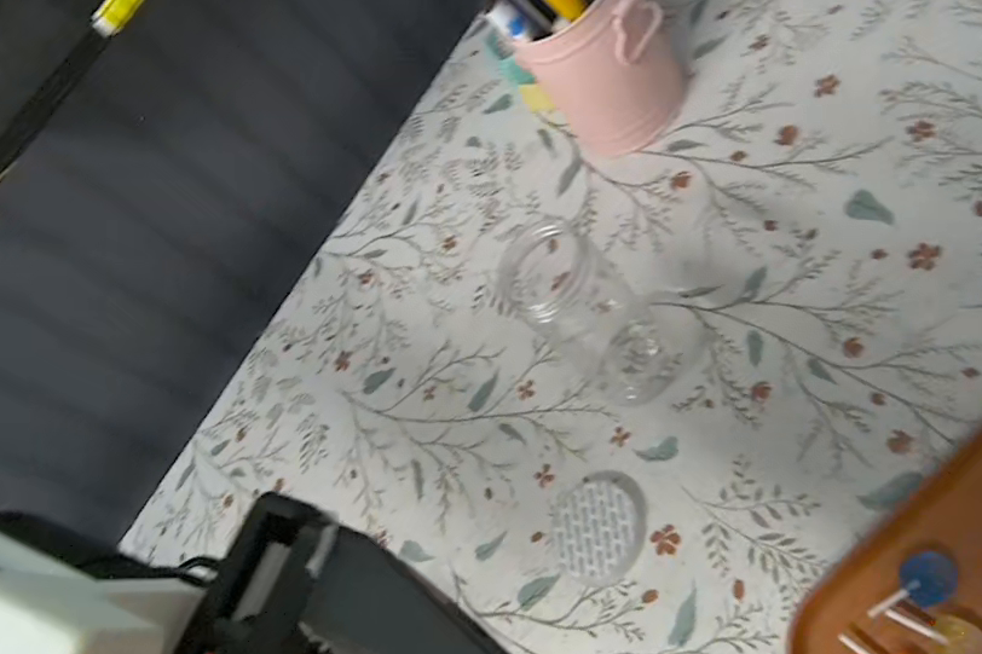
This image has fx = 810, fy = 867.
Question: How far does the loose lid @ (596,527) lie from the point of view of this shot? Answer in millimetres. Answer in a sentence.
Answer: Seen from the camera, the loose lid @ (596,527) lies at a depth of 464 mm.

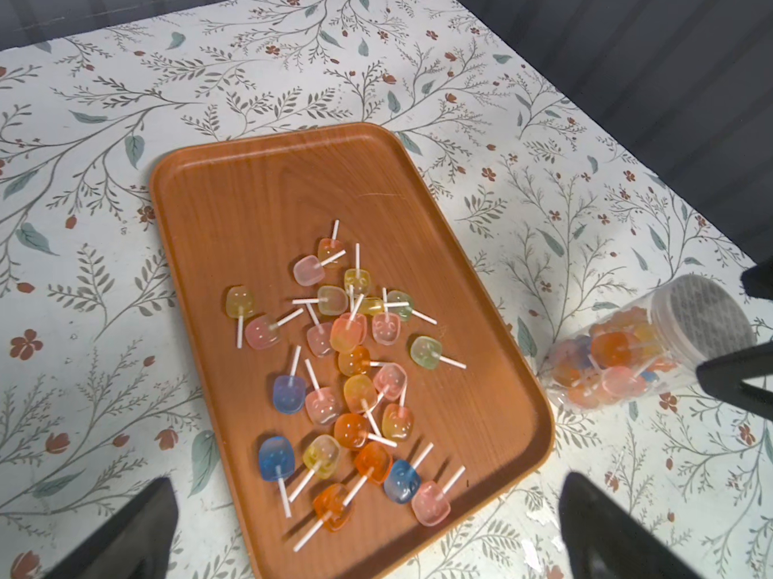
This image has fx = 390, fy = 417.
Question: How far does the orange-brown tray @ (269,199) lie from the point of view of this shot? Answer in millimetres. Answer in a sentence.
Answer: Seen from the camera, the orange-brown tray @ (269,199) lies at a depth of 318 mm.

